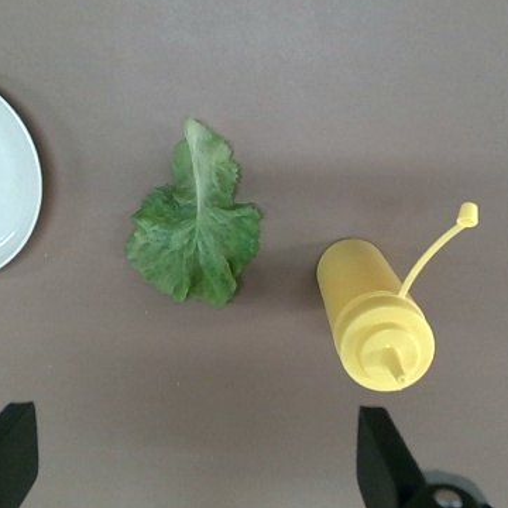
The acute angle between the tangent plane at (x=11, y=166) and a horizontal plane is 8°.
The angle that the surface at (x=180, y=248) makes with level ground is 10°.
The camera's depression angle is 73°.
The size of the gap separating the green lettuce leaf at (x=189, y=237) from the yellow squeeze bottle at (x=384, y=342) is 5.7 centimeters.
